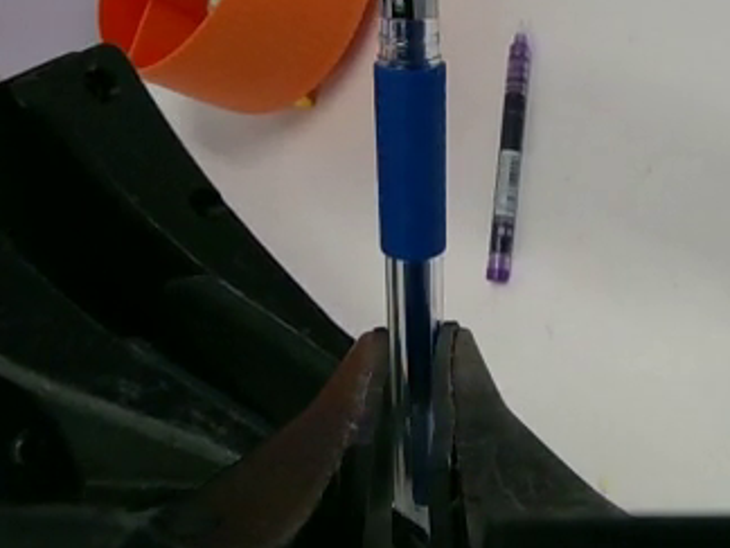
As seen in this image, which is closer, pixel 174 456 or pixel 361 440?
pixel 361 440

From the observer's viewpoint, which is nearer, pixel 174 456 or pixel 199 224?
pixel 174 456

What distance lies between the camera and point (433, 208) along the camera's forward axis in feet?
0.43

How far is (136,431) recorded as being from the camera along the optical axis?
15.8 cm

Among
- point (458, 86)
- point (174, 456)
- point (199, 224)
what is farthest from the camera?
point (458, 86)

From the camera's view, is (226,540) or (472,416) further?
(472,416)

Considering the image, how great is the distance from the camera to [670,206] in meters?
0.33

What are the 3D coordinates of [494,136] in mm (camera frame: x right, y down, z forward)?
(60, -63, 404)

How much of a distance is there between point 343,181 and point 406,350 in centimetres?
34.9

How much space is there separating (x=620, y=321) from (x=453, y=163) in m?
0.12

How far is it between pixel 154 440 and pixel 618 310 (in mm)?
227

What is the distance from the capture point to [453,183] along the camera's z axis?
41.6 centimetres

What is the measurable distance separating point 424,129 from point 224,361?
0.07 m

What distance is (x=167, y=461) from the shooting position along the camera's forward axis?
0.16m

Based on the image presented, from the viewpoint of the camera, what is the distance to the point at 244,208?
535 millimetres

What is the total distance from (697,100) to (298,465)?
28.9cm

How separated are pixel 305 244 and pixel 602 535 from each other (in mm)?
458

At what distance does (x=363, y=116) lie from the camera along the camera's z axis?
47.2cm

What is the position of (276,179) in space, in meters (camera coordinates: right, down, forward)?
(-0.050, -0.055, 0.518)

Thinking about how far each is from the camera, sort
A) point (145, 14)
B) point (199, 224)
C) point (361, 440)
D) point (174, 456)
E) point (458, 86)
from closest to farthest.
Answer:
point (361, 440), point (174, 456), point (199, 224), point (458, 86), point (145, 14)

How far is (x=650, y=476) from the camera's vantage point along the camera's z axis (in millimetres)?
319

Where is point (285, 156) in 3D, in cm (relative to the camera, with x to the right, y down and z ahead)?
(-4.5, -6.8, 51.7)

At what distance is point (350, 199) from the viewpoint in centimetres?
46.9
